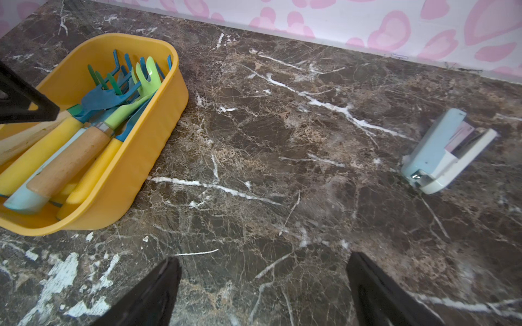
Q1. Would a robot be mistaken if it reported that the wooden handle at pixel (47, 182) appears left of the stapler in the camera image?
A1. no

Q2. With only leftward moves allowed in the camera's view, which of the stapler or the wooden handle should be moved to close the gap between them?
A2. the stapler

